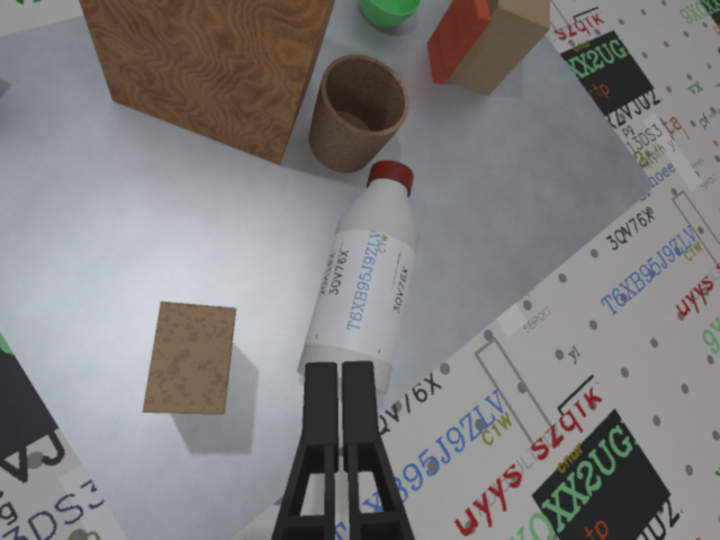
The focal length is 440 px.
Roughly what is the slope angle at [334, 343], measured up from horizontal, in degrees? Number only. 34
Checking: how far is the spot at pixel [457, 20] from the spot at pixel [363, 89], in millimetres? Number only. 97
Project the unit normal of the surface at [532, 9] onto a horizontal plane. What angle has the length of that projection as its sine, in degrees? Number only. 0
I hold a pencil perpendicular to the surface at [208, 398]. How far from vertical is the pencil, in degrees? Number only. 0
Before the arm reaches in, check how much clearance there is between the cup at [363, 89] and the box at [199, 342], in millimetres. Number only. 131
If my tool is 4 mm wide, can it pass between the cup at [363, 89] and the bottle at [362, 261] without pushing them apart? Yes
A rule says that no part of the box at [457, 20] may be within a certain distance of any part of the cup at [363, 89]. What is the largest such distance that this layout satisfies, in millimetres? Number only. 76
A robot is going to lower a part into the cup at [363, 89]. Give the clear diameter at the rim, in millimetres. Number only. 51
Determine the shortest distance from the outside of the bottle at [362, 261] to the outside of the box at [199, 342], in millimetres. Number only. 38
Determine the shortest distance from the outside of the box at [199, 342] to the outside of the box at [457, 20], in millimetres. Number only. 260
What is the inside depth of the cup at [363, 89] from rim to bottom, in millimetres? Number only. 51
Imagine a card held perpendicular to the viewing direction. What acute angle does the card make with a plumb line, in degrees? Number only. 66
